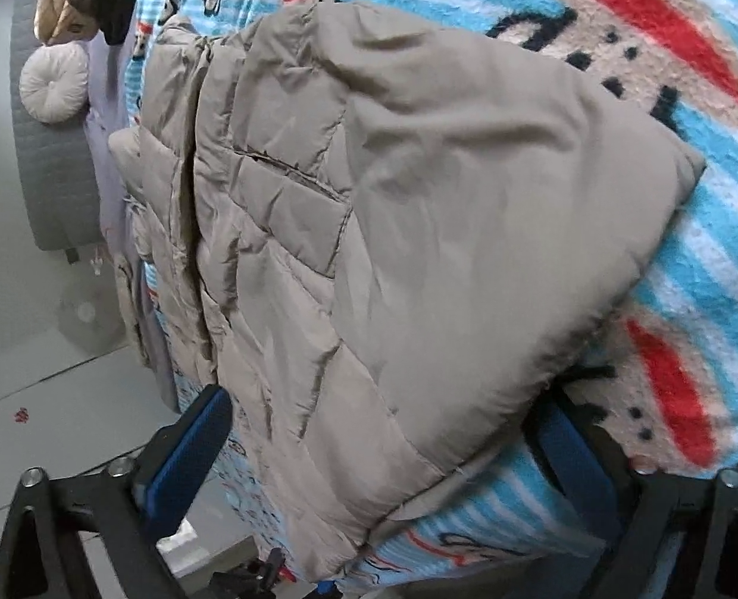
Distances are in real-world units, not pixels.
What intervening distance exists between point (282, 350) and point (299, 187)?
0.09 metres

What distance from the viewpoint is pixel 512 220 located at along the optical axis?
77 millimetres

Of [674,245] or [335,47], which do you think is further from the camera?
[335,47]

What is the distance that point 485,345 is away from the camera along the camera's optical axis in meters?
0.09

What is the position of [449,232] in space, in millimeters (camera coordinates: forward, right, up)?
(92, 21, 17)

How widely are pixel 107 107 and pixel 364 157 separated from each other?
1.14 metres

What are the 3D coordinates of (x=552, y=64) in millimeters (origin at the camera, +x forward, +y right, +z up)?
(66, 44, 56)

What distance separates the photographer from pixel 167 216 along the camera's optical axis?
0.32 m

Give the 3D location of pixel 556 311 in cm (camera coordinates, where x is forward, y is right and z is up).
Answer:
(6.9, 3.9, -0.3)

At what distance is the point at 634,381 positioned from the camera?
0.08m

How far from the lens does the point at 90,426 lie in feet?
5.46

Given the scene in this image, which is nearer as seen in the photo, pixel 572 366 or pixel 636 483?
pixel 636 483

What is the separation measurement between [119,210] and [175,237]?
2.828ft

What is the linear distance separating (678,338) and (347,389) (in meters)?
0.12

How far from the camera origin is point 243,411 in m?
0.38

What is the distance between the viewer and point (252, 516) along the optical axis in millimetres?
899

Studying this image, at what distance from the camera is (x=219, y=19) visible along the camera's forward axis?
0.24 meters

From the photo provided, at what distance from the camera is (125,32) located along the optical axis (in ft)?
1.55

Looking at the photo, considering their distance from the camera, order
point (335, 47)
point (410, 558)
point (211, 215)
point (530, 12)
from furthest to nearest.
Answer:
point (211, 215)
point (410, 558)
point (335, 47)
point (530, 12)

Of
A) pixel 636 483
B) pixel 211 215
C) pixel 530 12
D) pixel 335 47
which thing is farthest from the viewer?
pixel 211 215

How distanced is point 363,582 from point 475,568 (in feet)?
0.96

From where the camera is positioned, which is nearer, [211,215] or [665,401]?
[665,401]

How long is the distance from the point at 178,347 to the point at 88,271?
1936 mm
